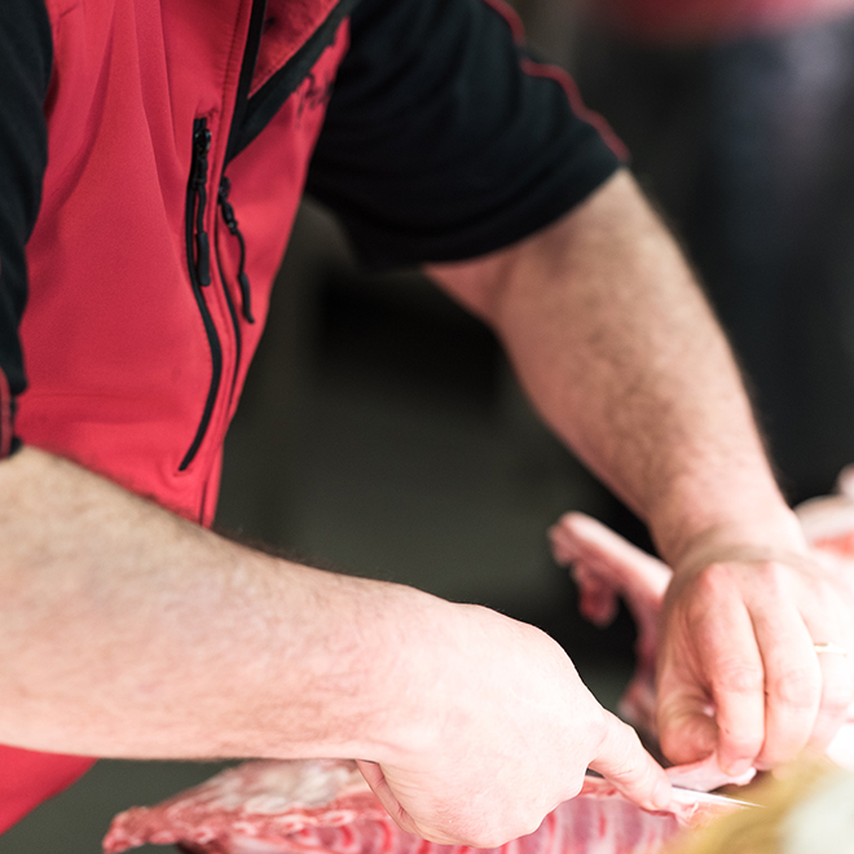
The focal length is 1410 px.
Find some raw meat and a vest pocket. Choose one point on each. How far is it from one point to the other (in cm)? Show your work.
Raw meat: at (362, 818), depth ≈ 75.6 cm
Vest pocket: at (202, 273), depth ≈ 70.8 cm
Difference in the image plane ≈ 29.8 cm
Depth difference = 75.6 - 70.8 = 4.8 cm
Distance = sqrt(difference in the image plane^2 + depth difference^2) = sqrt(29.8^2 + 4.8^2) = 30.2 cm
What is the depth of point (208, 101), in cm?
67.8
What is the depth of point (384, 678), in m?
0.593
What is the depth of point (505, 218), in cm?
98.8
